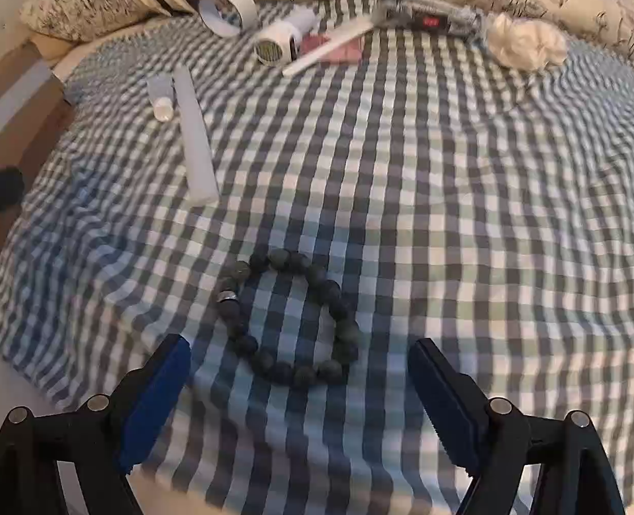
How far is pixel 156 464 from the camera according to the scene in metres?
0.12

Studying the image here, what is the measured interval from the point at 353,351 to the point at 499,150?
0.17 m

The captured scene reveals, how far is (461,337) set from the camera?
0.14 m

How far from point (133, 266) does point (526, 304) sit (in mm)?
237

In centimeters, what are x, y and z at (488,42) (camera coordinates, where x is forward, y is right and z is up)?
(23.1, 17.9, 21.8)

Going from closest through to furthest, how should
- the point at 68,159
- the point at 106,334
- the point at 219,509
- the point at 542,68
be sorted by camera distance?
1. the point at 219,509
2. the point at 106,334
3. the point at 542,68
4. the point at 68,159

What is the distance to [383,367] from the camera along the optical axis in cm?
14.1

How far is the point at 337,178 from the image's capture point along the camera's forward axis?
19.4 cm

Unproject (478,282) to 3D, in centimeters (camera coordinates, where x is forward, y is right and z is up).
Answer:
(15.1, 8.6, -1.3)

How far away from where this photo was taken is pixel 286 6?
1.101ft

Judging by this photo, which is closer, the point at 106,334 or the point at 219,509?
the point at 219,509

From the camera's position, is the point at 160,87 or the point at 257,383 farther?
the point at 160,87

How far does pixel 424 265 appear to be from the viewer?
0.529 feet

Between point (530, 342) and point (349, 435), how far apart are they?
102mm

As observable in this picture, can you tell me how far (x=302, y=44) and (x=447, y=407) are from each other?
33.5 centimetres

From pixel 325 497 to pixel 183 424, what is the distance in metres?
0.08

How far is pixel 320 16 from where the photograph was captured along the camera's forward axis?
31.0 centimetres

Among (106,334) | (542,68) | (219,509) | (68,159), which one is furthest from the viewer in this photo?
(68,159)

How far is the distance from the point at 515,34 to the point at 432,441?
0.33 meters

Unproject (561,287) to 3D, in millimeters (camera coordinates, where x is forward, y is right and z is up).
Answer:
(142, 143, -18)

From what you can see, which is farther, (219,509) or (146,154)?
(146,154)

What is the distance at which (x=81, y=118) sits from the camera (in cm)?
28.6

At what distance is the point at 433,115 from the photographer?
0.21 meters
